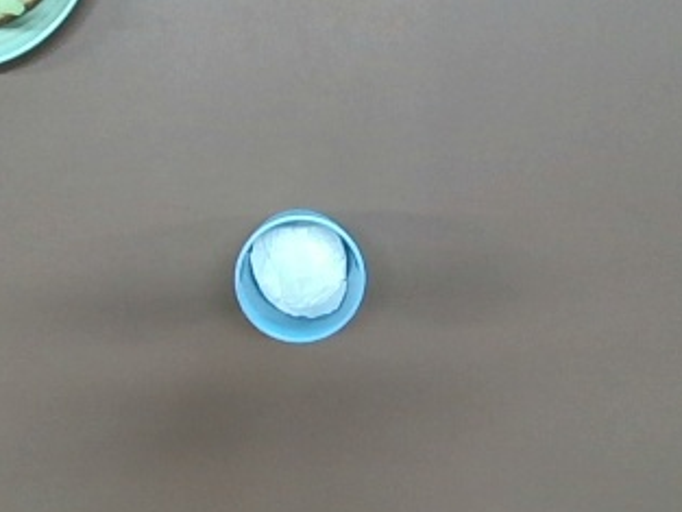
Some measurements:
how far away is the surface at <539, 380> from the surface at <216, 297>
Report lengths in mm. 248
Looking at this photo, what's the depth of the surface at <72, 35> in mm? 572
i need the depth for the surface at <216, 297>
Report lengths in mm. 614
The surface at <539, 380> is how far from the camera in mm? 642
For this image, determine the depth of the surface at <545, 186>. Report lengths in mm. 615
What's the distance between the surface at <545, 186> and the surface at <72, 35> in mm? 350
